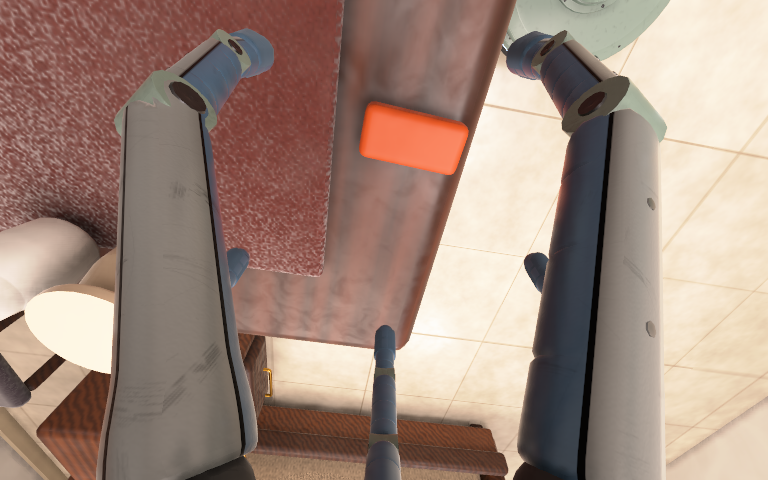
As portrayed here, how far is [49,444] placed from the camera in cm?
111.1

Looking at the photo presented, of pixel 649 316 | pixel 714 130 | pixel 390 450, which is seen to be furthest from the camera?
pixel 714 130

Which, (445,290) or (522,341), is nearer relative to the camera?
(445,290)

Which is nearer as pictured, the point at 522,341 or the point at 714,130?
the point at 714,130

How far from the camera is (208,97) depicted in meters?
0.072

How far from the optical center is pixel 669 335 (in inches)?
66.35

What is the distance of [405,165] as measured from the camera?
300mm

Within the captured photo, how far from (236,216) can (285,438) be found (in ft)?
6.415

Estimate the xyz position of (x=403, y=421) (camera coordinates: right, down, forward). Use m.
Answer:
(0.132, 1.232, 2.048)

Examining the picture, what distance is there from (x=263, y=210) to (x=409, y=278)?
0.203 metres

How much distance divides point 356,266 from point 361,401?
1986 millimetres

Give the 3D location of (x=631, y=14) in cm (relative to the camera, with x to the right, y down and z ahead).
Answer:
(58.9, -53.7, 71.8)

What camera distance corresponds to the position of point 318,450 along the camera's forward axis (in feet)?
5.859

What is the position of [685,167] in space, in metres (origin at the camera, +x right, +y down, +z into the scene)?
(1.183, -0.284, 1.183)

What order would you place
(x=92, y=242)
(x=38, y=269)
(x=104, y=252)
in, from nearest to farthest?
1. (x=38, y=269)
2. (x=92, y=242)
3. (x=104, y=252)

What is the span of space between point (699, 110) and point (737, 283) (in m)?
1.002

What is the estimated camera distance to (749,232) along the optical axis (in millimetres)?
1333

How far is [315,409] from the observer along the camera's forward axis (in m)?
2.128

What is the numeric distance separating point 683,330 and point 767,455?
1228 millimetres

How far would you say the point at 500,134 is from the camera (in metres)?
1.127

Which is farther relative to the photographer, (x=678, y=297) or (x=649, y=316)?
(x=678, y=297)

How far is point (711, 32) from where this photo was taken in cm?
95.5

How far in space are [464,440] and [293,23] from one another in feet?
7.883
